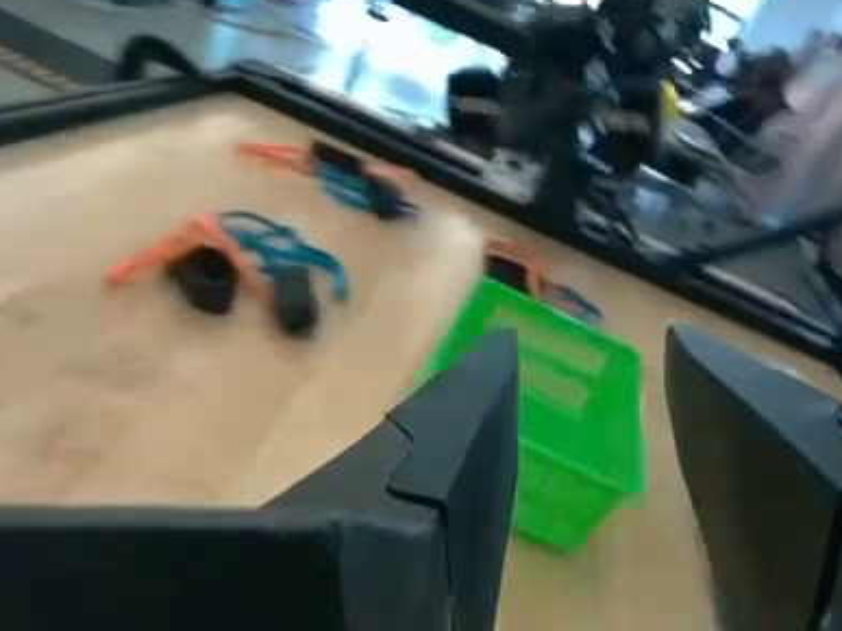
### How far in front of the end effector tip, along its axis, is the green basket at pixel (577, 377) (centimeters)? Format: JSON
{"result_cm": 29.8}

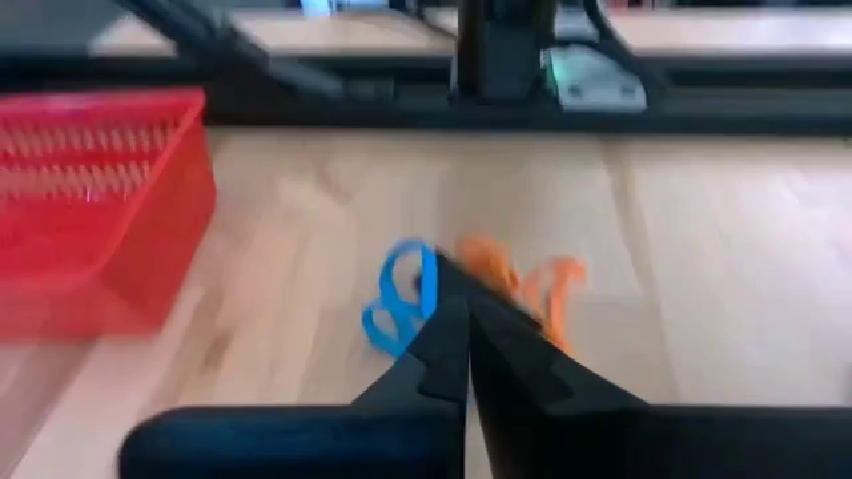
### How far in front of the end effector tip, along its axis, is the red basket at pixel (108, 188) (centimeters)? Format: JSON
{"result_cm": 13.6}

